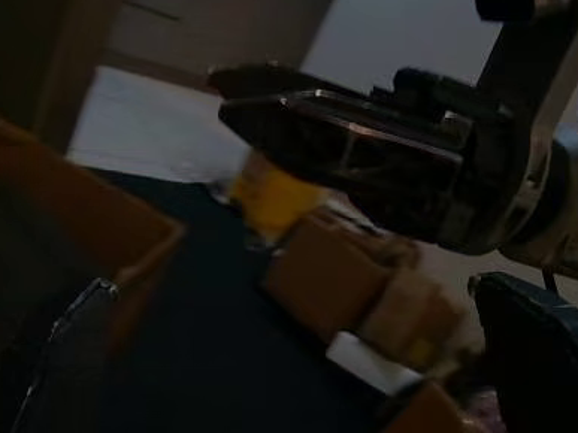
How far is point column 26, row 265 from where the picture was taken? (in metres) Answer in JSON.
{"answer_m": 0.523}
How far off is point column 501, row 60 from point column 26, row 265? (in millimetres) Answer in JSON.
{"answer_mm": 441}
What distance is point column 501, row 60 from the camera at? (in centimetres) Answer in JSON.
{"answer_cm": 22.7}
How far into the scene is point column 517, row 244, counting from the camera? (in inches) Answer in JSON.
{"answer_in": 9.2}
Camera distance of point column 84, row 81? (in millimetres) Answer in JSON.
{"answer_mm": 811}
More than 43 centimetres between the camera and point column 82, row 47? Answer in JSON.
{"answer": true}
